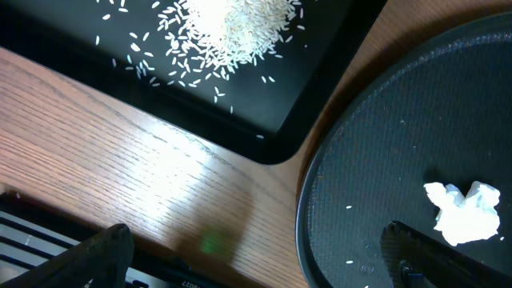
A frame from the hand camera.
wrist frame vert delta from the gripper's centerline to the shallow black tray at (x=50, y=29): 6.5 centimeters up
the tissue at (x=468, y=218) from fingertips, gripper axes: 20.4 centimeters right, 10.1 centimeters down, 12.1 centimeters forward
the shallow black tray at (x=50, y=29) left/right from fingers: 15.6 centimeters left
